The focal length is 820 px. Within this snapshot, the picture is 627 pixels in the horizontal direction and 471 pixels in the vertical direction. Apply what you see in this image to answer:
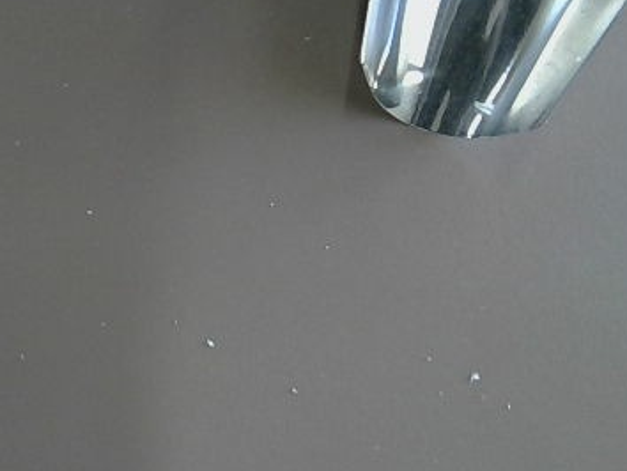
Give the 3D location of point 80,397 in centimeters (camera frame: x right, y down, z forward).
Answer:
(-9.0, 6.3, 31.2)

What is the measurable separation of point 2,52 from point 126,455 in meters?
0.162

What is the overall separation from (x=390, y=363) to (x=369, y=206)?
6.2cm

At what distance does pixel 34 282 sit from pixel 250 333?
85 millimetres

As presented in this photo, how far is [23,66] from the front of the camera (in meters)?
0.297

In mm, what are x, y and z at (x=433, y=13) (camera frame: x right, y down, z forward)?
(42, -78, 291)

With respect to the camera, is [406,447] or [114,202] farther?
[406,447]

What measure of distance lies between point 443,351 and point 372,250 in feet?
0.157

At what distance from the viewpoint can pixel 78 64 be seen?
11.77 inches

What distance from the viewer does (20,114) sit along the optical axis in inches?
11.76

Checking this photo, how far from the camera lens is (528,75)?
291 millimetres

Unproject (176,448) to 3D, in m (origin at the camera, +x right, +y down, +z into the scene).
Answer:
(-0.053, 0.083, 0.318)

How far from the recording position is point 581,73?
1.039 ft

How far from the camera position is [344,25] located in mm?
307

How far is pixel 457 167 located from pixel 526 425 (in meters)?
0.104

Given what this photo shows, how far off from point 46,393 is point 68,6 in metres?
0.149

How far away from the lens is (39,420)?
0.312m

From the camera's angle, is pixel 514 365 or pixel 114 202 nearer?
pixel 114 202

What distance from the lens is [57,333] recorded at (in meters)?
0.309

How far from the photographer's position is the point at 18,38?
29.6 cm
